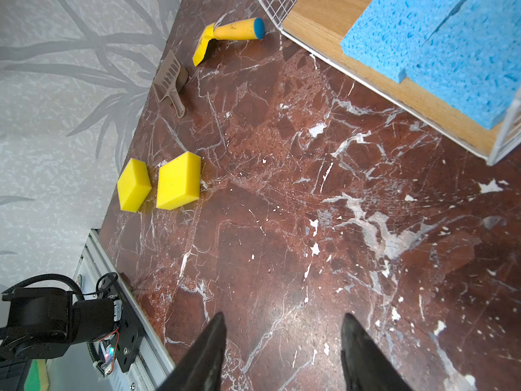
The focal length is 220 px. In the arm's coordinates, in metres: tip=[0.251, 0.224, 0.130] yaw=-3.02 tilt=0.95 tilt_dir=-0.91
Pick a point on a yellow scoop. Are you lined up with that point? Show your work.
Yellow scoop: at (227, 33)
Going straight down, the gripper lands at: (361, 296)
Error right in the picture ≈ -0.162 m
Error up in the picture ≈ 0.370 m
Picture right, in the arm's axes = (cos(yaw), sin(yaw)) = (cos(-3.02), sin(-3.02)) = (-0.993, -0.121)
Picture up, in the arm's axes = (-sin(yaw), cos(yaw)) = (0.121, -0.993)
Move = error right × picture right + error up × picture up = -0.162 × (-0.993, -0.121) + 0.370 × (0.121, -0.993) = (0.206, -0.348) m
Goal = tip + move = (0.251, 0.224) + (0.206, -0.348) = (0.457, -0.124) m
Length of the move = √(0.206² + (-0.348)²) = 0.404 m
Lined up (within 0.02 m)? 0.404 ≥ 0.02, so no
